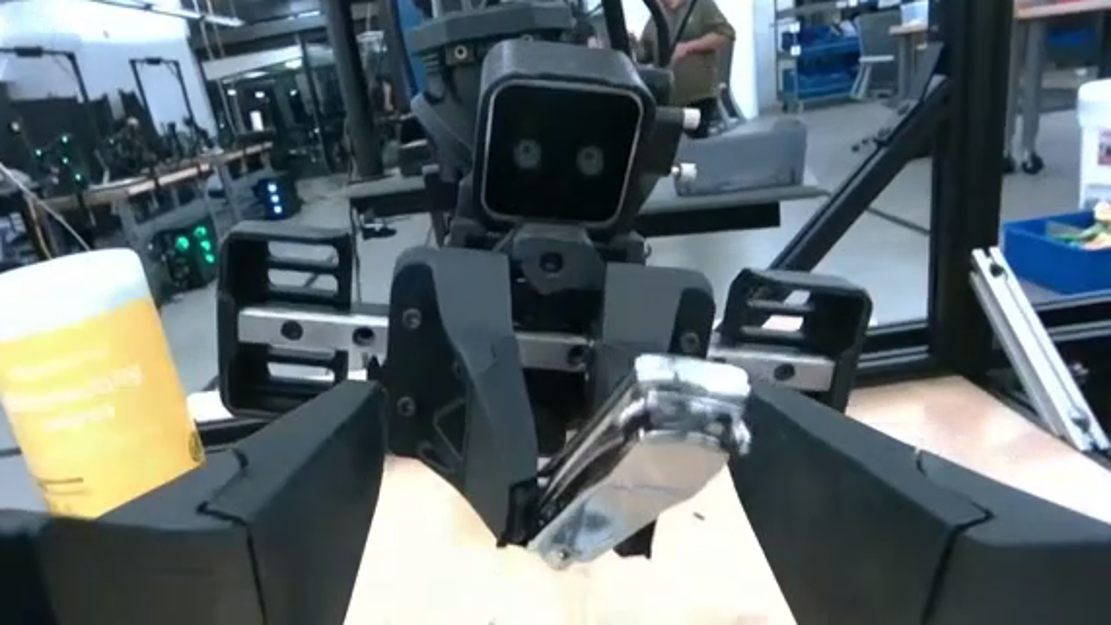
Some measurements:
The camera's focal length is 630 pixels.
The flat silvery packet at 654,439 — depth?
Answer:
The flat silvery packet at 654,439 sits about 8.0 cm away.
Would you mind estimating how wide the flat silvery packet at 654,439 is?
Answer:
1.7 cm or so.
